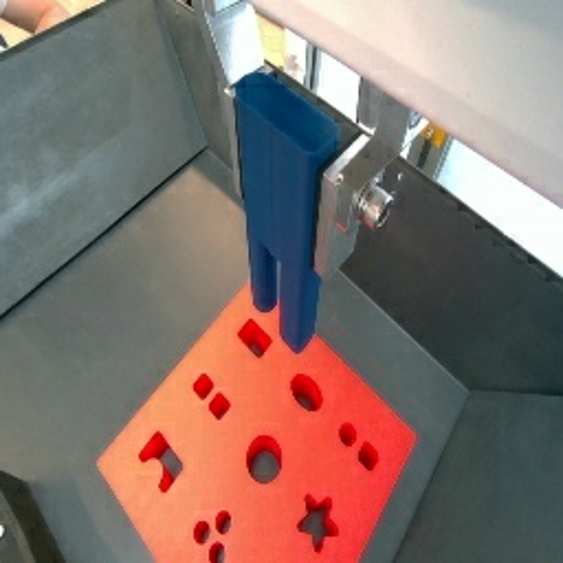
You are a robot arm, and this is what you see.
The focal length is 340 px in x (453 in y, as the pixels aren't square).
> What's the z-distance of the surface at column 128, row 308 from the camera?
Roughly 46.2 cm
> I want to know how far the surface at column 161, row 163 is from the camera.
Roughly 55.5 cm
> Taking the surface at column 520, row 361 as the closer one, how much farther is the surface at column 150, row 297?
Roughly 10.1 cm
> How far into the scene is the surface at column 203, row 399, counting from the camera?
Roughly 38.0 cm
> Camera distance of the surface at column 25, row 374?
Roughly 41.9 cm
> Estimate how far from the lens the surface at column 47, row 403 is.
Roughly 40.5 cm
